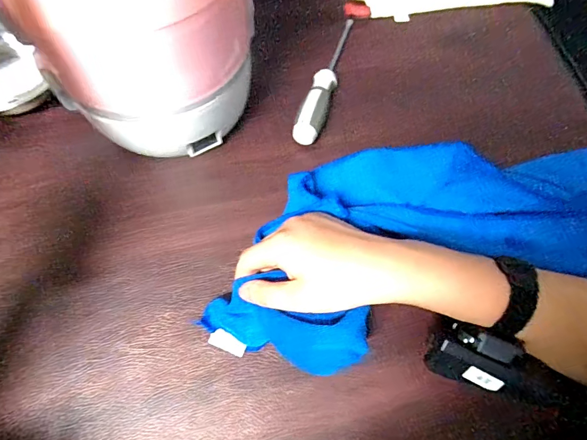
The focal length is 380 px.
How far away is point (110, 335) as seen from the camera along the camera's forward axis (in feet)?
1.04

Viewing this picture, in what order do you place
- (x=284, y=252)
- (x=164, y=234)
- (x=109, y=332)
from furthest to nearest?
(x=164, y=234) > (x=109, y=332) > (x=284, y=252)

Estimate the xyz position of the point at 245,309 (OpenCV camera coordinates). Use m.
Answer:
(-0.037, 0.070, 0.302)

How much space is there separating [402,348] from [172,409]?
0.19 meters

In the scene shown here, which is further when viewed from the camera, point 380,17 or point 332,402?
point 380,17

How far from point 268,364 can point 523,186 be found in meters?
0.28

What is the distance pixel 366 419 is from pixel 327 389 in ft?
0.13

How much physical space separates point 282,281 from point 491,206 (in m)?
0.21

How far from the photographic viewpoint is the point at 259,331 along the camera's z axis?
11.64 inches

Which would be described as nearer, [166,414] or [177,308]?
[166,414]

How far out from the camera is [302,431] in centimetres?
29.4

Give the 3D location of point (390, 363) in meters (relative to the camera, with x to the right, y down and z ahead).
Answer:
(0.077, 0.114, 0.305)

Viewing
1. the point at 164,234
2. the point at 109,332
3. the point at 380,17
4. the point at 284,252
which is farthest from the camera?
the point at 380,17

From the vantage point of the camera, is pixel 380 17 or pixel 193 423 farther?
pixel 380 17

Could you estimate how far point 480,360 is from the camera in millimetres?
261

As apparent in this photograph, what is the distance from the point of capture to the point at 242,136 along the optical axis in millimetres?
398

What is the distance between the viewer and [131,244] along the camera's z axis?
13.84 inches

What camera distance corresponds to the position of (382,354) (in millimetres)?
306

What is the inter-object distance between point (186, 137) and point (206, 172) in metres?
0.05

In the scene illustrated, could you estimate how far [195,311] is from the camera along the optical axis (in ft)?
1.07

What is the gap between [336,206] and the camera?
31.7cm

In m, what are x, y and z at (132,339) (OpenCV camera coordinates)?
(-0.133, 0.099, 0.318)

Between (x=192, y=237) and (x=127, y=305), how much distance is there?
3.18 inches
